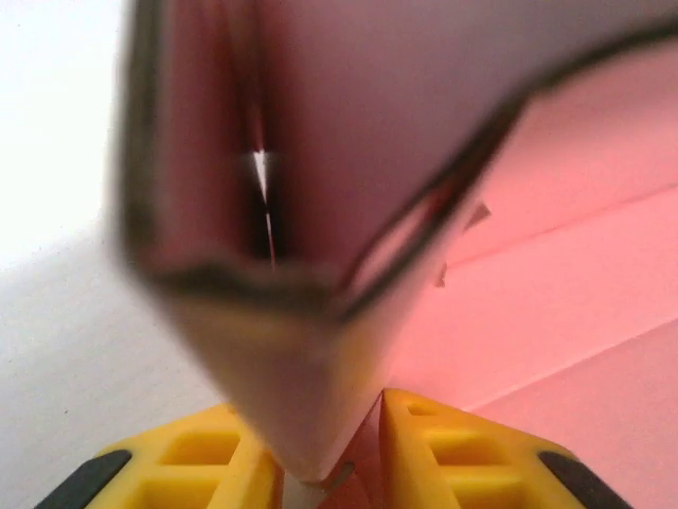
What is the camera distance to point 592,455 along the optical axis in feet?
0.315

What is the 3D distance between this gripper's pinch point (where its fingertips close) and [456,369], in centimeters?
3.3

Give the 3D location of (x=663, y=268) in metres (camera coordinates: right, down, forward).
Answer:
(0.100, 0.004, 0.125)

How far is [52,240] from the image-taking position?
12.5 centimetres

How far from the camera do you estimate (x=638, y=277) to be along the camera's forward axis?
12.3cm

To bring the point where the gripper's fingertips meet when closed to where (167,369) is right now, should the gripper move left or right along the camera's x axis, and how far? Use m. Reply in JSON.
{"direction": "left", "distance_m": 0.044}

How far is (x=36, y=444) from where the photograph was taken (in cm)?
9.5

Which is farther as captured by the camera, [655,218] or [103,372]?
[655,218]

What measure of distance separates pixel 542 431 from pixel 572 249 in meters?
0.058

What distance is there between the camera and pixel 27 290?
0.381 feet

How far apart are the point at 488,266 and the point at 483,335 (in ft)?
0.076

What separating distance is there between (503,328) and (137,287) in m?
0.103

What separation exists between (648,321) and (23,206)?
0.192m

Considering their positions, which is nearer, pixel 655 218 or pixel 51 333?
pixel 51 333

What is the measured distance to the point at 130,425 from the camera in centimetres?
9.7

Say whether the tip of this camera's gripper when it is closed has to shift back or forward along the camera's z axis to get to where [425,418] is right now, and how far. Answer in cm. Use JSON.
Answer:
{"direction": "back", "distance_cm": 1.8}

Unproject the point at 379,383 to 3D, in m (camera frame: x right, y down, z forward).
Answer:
(0.011, 0.032, 0.105)

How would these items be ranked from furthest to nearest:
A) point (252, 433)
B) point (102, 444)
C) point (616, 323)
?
point (616, 323) > point (102, 444) > point (252, 433)

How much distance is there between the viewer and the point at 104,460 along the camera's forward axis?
0.200ft

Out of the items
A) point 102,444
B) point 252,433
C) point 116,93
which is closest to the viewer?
point 252,433

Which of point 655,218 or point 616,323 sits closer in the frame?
point 616,323

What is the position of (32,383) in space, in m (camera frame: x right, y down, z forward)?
(-0.075, 0.032, 0.102)

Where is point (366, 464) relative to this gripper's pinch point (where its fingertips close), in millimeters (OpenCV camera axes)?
(5, 13, 1)

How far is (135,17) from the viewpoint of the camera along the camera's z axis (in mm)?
194

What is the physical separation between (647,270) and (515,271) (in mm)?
40

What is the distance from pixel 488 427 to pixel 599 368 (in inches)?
2.21

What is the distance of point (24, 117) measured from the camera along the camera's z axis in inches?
6.10
